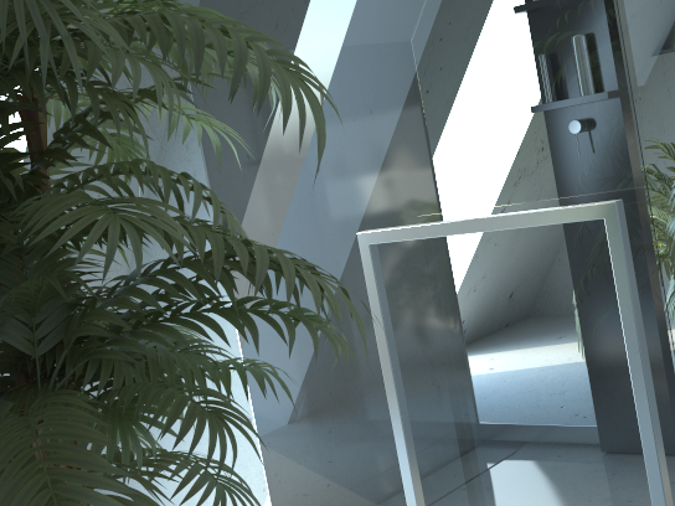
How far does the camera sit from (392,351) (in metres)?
2.45

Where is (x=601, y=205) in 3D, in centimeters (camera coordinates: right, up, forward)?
(49, 9, 204)

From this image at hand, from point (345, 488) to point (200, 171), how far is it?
0.91 meters

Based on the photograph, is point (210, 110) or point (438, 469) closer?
point (438, 469)

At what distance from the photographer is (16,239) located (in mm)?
1423

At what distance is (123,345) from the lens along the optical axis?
133cm

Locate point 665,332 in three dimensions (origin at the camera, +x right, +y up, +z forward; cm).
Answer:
(64, -16, 214)

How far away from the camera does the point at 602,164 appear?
7.10 ft

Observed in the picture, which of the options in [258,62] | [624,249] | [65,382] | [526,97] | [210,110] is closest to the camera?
[258,62]

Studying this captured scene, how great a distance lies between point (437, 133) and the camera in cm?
240

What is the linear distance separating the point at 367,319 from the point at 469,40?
0.72m

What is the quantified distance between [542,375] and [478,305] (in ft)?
0.68

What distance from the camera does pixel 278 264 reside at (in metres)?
1.36

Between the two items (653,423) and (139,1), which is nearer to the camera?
(139,1)

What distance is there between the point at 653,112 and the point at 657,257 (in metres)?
1.12

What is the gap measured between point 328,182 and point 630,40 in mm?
1087

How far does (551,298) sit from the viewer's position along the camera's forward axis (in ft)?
7.53

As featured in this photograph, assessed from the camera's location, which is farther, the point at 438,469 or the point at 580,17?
the point at 438,469

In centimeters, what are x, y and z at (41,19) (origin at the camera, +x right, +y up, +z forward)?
(-29, 23, 107)

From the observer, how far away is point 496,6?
7.38 ft

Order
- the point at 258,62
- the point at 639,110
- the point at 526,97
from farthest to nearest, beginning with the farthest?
the point at 639,110 > the point at 526,97 > the point at 258,62

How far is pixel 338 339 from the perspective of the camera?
1.40 metres

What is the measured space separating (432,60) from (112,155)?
33.3 inches
